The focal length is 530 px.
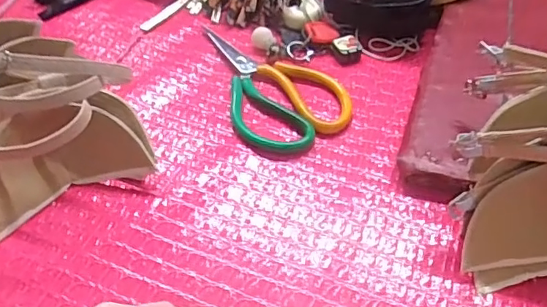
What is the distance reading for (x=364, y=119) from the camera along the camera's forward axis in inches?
18.35

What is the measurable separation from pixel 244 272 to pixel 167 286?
53 mm

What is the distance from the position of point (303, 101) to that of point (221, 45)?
11.7cm

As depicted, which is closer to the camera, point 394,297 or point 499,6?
point 394,297

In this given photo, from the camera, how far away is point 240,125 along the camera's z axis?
45.6 cm

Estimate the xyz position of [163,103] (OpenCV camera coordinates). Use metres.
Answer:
(-0.100, -0.046, 0.482)

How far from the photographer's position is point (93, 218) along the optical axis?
396 millimetres

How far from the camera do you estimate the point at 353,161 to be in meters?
0.43

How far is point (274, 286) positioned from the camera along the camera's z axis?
35.6 centimetres

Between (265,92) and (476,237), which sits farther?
(265,92)

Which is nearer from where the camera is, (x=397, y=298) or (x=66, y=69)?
(x=397, y=298)

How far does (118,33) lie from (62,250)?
0.26 m

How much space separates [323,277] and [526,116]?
0.565ft

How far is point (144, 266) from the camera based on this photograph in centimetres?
36.9

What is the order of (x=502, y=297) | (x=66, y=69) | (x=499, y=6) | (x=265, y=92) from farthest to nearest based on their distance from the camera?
1. (x=499, y=6)
2. (x=265, y=92)
3. (x=66, y=69)
4. (x=502, y=297)

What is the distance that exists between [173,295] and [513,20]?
41.6 cm

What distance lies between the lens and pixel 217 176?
42.1 cm

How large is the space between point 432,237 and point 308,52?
230 millimetres

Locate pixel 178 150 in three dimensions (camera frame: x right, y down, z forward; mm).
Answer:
(-79, -3, 443)

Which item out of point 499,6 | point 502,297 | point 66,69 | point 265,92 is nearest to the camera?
point 502,297

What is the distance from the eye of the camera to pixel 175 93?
19.37 inches

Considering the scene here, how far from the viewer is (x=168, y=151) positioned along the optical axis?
0.44 m

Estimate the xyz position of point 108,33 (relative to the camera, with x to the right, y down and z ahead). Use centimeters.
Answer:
(-17.2, -12.5, 55.3)
